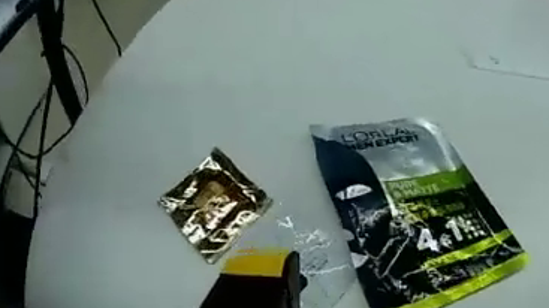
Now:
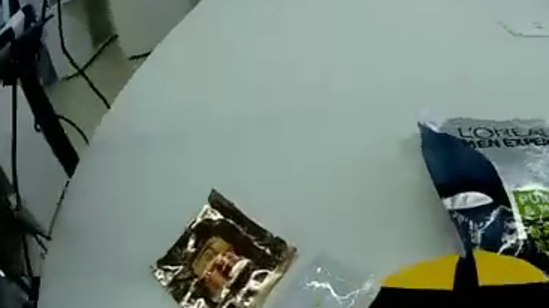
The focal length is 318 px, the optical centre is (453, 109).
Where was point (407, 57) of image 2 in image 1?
[378, 68]
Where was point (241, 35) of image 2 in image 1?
[245, 12]
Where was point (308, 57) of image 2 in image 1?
[300, 50]
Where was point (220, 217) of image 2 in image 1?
[219, 168]
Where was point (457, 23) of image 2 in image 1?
[427, 44]
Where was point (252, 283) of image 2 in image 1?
[238, 219]
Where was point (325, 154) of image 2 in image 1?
[302, 136]
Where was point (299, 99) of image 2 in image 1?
[288, 86]
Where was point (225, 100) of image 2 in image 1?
[227, 73]
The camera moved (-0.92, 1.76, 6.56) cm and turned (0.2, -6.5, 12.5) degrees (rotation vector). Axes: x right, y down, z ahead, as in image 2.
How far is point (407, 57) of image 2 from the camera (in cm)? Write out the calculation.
Same point in image 1: (378, 68)
Lens distortion: small
Without the rotation = (378, 68) rotated by (-0.2, 6.5, -12.5) degrees = (408, 83)
Parallax in y = 83 - 57 = 26 px
Pixels from centre = 83 - 109 = -26 px
Depth = (focal length · move down - pixels from centre · move ahead) / parallax = (318 · 1.76 - (-26) · 6.56) / 26 = (559.68 - (-170.56)) / 26 = 730.24 / 26 = 28.1 cm
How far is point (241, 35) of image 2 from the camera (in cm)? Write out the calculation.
Same point in image 1: (245, 12)
Lens distortion: too large to triangulate
Estimated depth ≈ 29.3 cm
